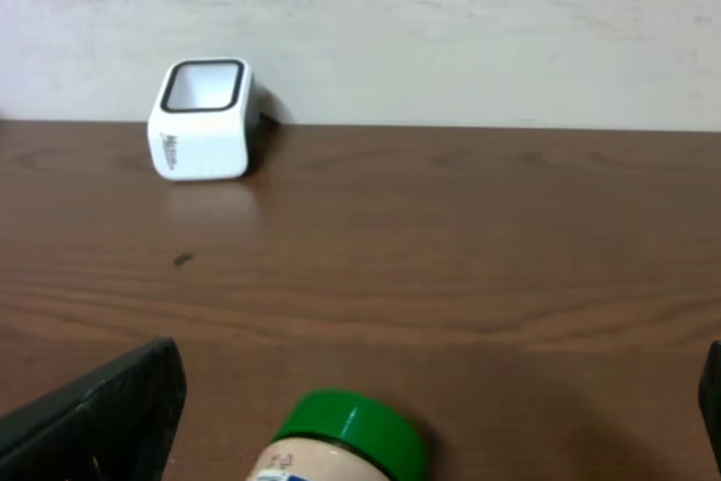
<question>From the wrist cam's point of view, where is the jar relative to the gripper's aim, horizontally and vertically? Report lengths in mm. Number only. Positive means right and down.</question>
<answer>[-35, 94]</answer>
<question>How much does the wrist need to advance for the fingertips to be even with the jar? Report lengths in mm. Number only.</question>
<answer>66</answer>
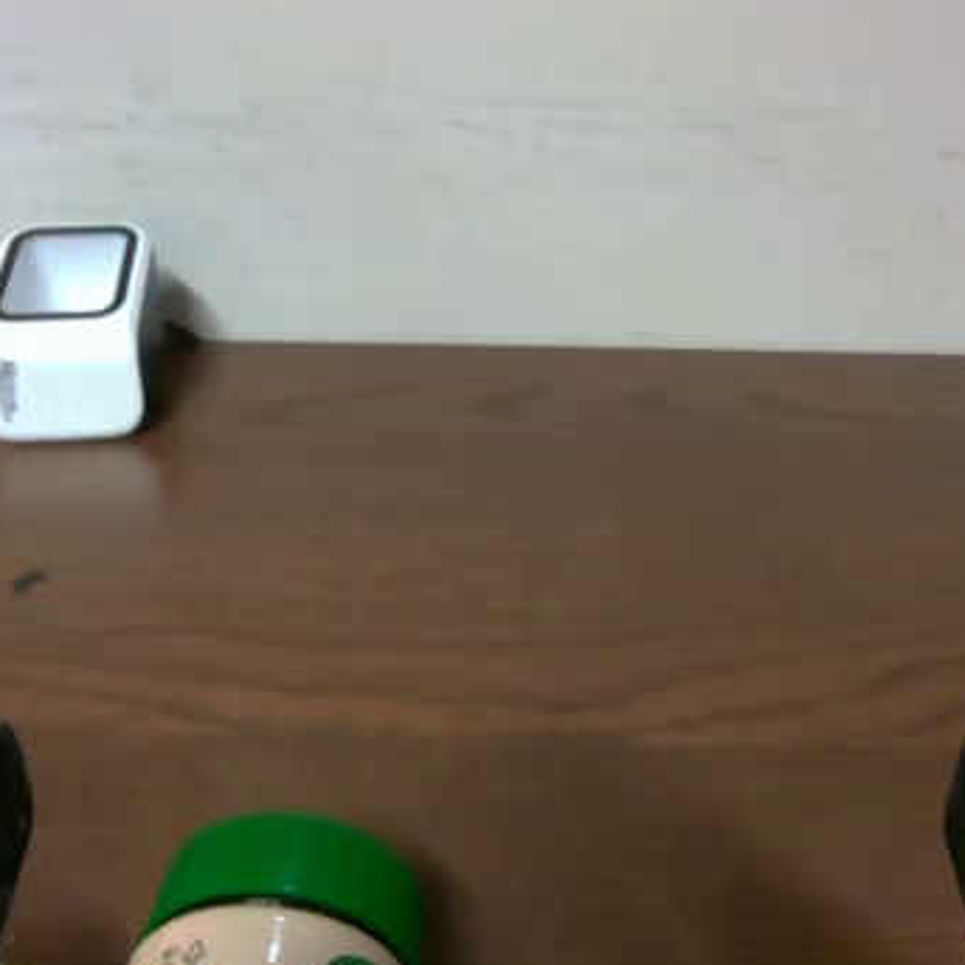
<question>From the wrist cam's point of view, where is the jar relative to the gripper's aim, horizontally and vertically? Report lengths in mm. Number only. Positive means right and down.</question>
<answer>[-40, 93]</answer>
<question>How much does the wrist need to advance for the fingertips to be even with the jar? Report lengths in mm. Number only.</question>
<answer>67</answer>
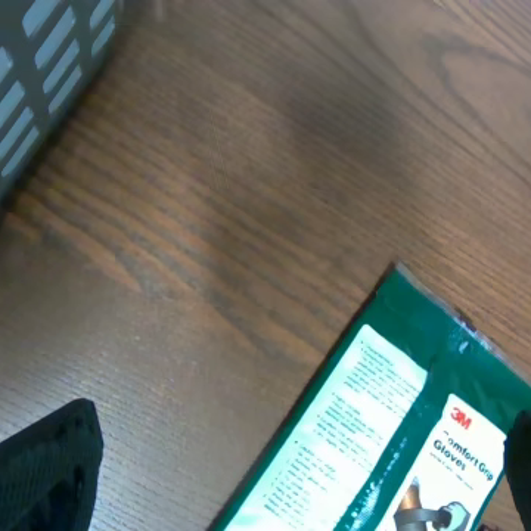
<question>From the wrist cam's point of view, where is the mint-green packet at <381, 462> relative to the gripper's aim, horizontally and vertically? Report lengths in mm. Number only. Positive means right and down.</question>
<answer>[42, 149]</answer>
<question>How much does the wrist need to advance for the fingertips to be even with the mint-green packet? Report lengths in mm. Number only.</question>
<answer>125</answer>
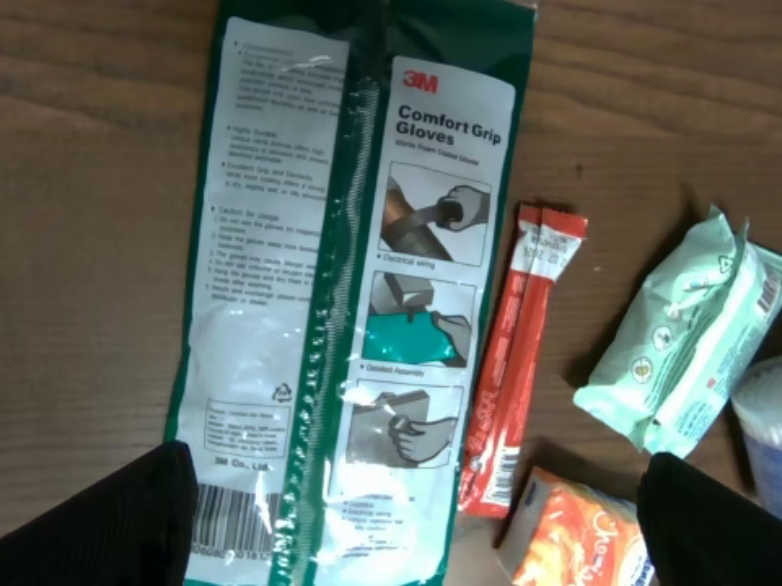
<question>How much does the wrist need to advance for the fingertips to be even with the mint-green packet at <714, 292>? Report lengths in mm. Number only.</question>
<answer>164</answer>
